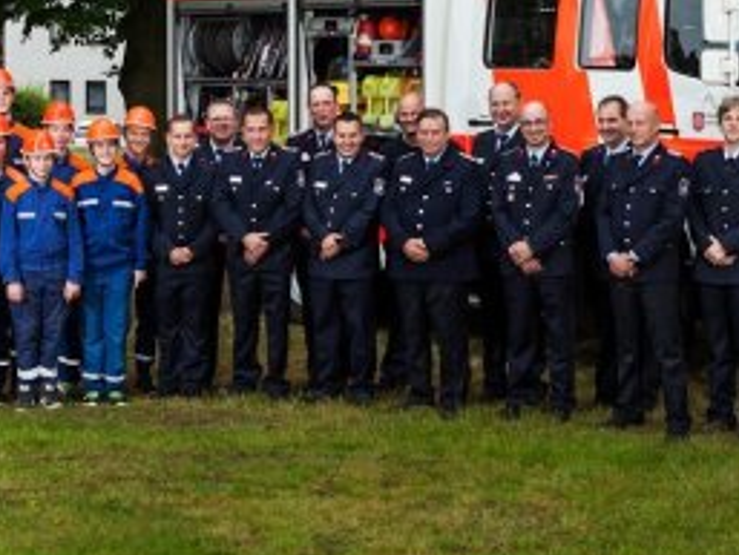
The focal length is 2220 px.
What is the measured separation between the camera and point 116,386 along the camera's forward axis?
12890mm

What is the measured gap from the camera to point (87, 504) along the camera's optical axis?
32.5 ft

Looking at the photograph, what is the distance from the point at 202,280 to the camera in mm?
13051

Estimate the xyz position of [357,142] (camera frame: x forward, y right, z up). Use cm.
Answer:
(1261, -7, 77)

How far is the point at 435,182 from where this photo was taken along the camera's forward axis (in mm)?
12341

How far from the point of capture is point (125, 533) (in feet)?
30.6

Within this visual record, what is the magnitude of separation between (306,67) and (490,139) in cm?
329

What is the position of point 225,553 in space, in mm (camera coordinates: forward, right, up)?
(8995, -582, -1119)

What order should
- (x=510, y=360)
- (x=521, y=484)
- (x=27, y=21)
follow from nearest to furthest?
(x=521, y=484), (x=510, y=360), (x=27, y=21)

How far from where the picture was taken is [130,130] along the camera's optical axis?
13303 mm

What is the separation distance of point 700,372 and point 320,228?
10.1 ft

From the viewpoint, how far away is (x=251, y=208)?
508 inches

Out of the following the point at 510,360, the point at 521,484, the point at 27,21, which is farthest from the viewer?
the point at 27,21

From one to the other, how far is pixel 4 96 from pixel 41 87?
150 ft

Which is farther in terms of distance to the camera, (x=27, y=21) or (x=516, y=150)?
(x=27, y=21)

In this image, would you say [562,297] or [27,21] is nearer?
[562,297]

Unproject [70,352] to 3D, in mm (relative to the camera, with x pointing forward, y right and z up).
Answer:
(13083, -1772, -447)

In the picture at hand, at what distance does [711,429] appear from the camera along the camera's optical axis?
11.9 metres

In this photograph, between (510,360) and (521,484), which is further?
(510,360)

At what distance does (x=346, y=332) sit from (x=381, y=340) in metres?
2.90

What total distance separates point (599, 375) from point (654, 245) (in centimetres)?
126

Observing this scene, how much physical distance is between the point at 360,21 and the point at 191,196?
9.09 ft

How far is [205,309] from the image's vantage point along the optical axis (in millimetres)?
13166
